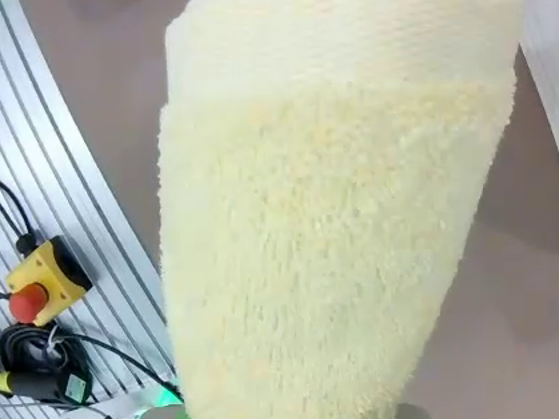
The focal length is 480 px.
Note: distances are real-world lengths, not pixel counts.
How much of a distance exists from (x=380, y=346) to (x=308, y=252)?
1.02 inches

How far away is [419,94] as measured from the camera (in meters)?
0.08

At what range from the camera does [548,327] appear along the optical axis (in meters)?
0.35

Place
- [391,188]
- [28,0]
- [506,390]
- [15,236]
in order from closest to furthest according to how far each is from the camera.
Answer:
[391,188] < [28,0] < [506,390] < [15,236]

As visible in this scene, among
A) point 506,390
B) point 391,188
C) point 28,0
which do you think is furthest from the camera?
point 506,390

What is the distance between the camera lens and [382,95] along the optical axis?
2.99 inches

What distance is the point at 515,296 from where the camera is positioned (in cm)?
34.9

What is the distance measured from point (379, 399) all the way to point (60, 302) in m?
0.51

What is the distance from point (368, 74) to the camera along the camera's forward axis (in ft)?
0.25

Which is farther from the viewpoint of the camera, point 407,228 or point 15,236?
point 15,236

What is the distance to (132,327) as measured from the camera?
58.0 centimetres

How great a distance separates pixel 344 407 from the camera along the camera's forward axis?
0.316ft

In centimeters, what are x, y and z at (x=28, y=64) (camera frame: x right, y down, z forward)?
(-29.3, -17.6, 50.2)

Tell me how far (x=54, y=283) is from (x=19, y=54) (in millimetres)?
275

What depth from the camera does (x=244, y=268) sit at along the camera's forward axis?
9.0 centimetres

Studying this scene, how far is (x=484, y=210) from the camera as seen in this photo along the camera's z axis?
1.098 ft

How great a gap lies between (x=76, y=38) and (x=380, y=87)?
1.112 feet

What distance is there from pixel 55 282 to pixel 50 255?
33 millimetres

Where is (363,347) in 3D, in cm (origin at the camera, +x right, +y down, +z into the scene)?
(1.7, 2.7, 9.3)

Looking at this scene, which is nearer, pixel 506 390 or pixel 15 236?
pixel 506 390

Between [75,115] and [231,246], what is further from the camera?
[75,115]

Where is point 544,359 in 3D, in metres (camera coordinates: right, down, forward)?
(0.230, 0.125, 0.361)

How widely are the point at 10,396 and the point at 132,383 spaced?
21.1cm
